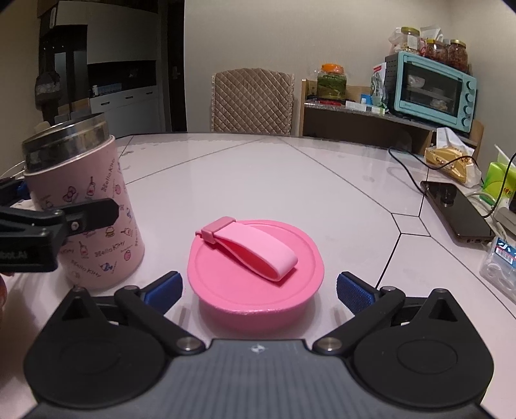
**Tell me how wide the thin pink strap is. Report lengths in millimeters. Tell me briefly.**
It's about 24 millimetres across.

**How far back from the lens is the thin pink strap? Report lengths in millimeters. Tell me briefly.**
About 140 millimetres from the camera.

**Looking at this photo, what's the depth of the dark phone? Report lengths in millimeters. Tell me briefly.**
It's about 229 millimetres away.

